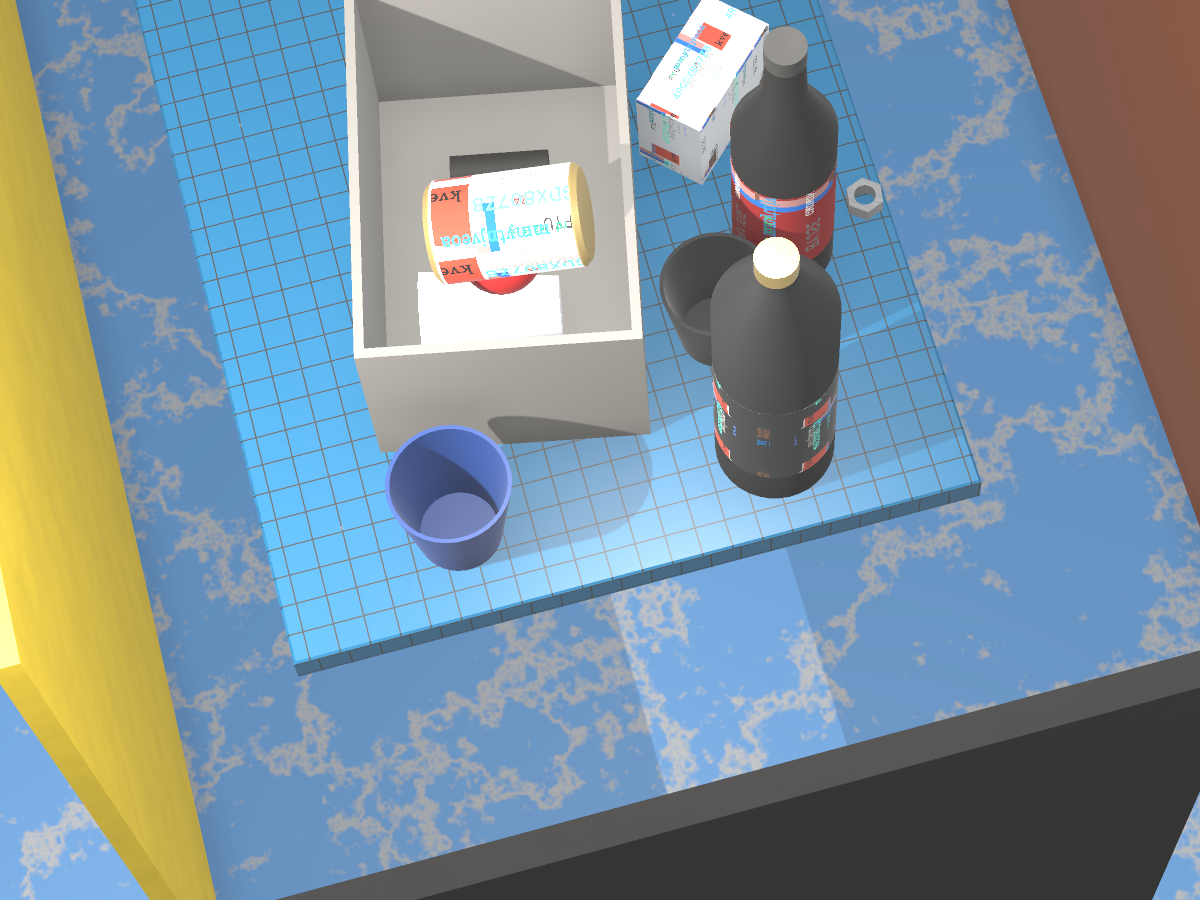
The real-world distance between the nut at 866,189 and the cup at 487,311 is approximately 31cm.
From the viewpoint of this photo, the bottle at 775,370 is 213cm away.
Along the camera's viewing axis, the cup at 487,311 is 234cm out.
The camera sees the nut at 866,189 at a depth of 243cm.
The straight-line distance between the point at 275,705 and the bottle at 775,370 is 113cm.
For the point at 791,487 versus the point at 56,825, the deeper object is the point at 56,825.
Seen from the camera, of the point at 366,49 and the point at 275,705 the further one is the point at 275,705.
